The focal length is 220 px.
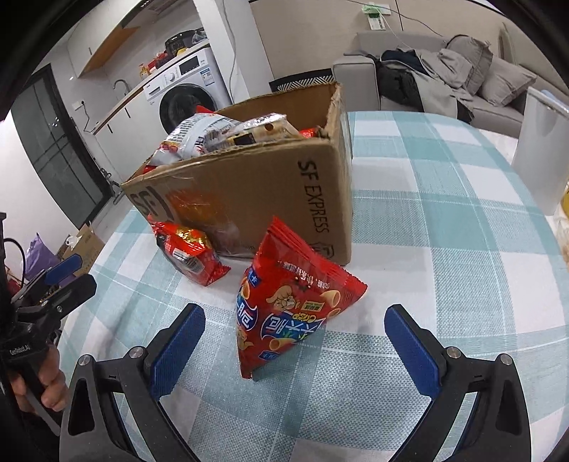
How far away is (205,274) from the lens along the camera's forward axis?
6.75 inches

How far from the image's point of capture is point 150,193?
14.7cm

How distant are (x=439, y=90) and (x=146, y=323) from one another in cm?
118.9

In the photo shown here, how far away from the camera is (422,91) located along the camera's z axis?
64.0 cm

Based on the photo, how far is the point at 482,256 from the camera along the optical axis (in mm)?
134

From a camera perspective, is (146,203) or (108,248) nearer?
(146,203)

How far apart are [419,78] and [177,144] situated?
106.8 centimetres

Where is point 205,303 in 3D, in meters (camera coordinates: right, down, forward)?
(-0.079, 0.051, 0.176)

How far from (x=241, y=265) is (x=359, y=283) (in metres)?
0.106

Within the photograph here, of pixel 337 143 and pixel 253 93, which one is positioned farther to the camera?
pixel 253 93

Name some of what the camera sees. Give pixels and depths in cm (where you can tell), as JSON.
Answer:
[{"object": "larger red crisp bag", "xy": [288, 306], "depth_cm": 11.1}, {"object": "small dark-red packet", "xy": [189, 254], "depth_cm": 14.6}, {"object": "white canister", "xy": [541, 160]}]

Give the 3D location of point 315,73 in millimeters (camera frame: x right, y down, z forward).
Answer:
(156, -1315, 1277)

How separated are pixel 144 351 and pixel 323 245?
122mm

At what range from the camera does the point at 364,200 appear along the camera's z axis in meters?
0.208

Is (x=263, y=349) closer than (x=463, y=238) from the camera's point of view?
Yes

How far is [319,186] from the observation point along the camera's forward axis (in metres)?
0.108

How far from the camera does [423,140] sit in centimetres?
26.6

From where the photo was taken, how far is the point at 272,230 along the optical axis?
3.78 inches
